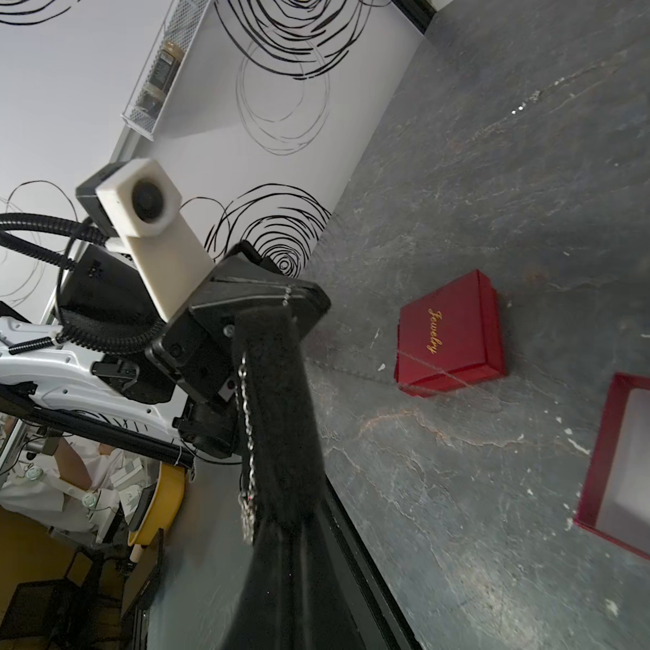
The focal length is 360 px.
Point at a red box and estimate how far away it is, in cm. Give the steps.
Location: (449, 332)
Edge pixels: (398, 349), (498, 320)
Span in pixels = √((498 - 398)² + (349 - 320)²) = 104 px
True span ≈ 8.8 cm
Depth = focal length · true span / span in pixels = 360 · 8.8 / 104 = 30.5 cm
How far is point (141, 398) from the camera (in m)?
0.347
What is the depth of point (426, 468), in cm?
31.6
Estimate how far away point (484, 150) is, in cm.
41.6
